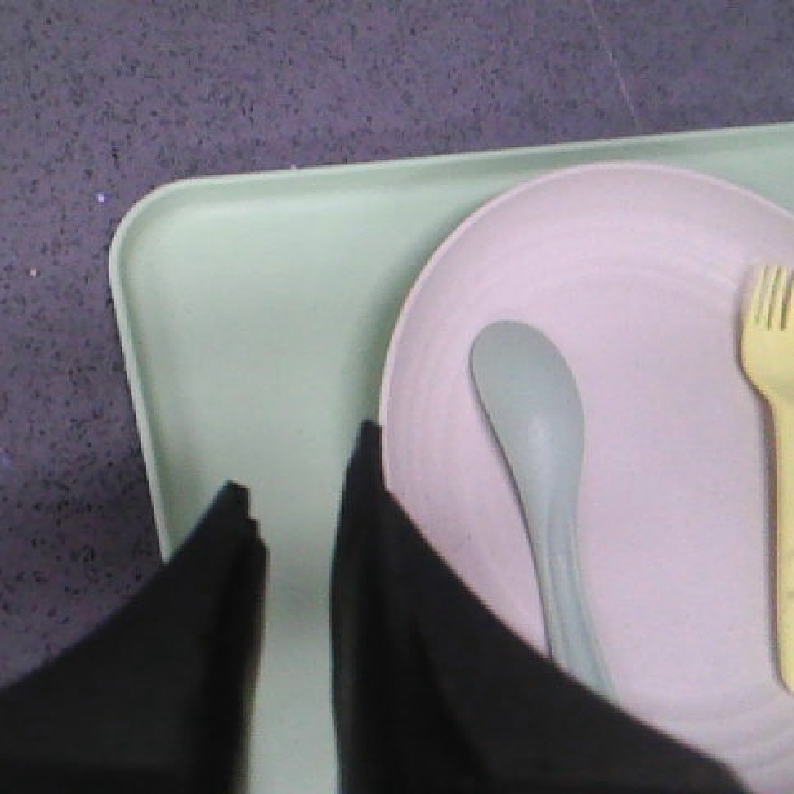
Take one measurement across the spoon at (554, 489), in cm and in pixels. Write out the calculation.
Actual size ~ 12.5 cm
Opposite edges: (507, 320), (611, 690)
Size in pixels = sqrt((611 - 507)**2 + (690 - 320)**2) = 384 px
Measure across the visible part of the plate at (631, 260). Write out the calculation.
Actual size ~ 17.6 cm
Opposite edges: (612, 162), (612, 677)
Size in pixels = 677 - 162 = 515 px
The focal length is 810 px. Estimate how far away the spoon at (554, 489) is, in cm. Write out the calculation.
Depth = focal length * actual size / size in pixels = 810 * 12.5 / 384 = 26.4 cm
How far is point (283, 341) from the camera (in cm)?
27.4
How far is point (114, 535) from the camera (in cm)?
24.5
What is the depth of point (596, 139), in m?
0.340
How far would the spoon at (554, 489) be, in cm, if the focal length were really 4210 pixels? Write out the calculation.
Depth = focal length * actual size / size in pixels = 4210 * 12.5 / 384 = 137.0 cm
